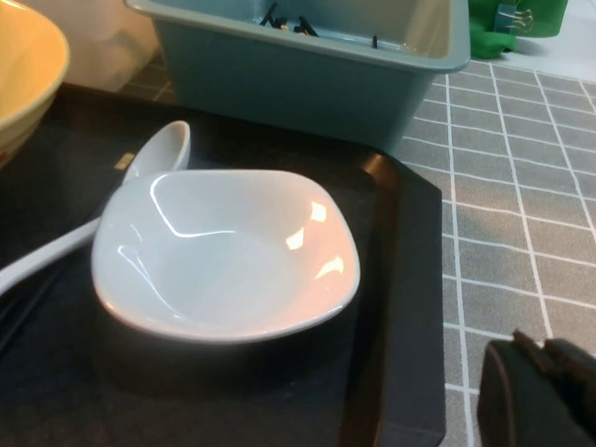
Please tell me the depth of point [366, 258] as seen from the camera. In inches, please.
13.6
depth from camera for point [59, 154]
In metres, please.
0.405
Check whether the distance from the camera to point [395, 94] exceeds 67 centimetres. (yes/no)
No
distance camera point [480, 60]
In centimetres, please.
66.9
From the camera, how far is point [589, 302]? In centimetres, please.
34.7
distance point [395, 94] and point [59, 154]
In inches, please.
9.4
